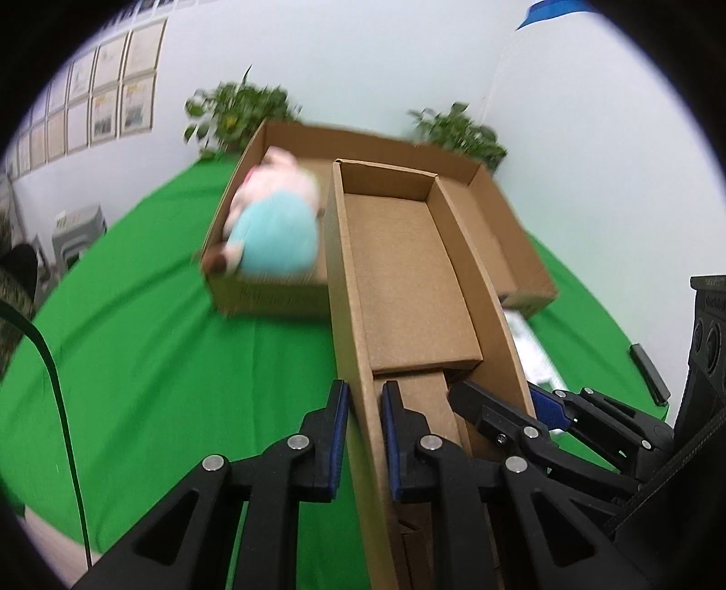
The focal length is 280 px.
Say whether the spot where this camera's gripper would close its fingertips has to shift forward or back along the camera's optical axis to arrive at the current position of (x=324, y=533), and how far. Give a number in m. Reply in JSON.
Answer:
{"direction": "forward", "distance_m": 0.022}

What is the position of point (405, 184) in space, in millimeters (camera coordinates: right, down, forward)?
(30, -96, 189)

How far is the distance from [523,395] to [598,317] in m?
0.619

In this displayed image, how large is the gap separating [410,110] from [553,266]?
97.2 centimetres

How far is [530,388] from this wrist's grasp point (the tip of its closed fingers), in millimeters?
92

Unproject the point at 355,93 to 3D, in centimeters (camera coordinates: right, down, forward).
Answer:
(-4.6, -99.1, 97.0)

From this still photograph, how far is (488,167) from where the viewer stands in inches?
40.23

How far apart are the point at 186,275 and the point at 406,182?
29.5cm

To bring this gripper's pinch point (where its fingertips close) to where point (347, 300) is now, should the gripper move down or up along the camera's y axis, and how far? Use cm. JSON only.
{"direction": "up", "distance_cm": 4.1}

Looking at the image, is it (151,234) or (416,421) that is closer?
(416,421)

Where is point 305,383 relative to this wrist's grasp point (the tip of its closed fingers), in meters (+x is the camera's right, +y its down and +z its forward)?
(-0.055, 0.030, 0.116)

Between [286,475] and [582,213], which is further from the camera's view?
[582,213]

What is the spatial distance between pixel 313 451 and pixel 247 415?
166mm

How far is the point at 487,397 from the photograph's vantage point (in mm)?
115

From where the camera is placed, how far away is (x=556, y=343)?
0.376 metres

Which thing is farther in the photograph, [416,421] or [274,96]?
[274,96]

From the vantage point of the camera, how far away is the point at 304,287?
248 mm

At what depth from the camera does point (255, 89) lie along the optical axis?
79.6 centimetres

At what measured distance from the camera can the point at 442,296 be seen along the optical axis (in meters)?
0.160

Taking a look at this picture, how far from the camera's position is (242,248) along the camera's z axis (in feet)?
0.712

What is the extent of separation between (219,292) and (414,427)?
231 millimetres

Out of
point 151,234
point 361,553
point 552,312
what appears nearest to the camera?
point 361,553

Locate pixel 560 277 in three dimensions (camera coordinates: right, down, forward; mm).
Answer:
(504, -92, 590)

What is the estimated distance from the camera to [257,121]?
779 mm

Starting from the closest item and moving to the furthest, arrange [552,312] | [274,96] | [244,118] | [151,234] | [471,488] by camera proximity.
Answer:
[471,488] → [151,234] → [552,312] → [244,118] → [274,96]

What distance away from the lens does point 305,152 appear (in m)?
0.451

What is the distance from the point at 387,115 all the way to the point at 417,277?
127.9cm
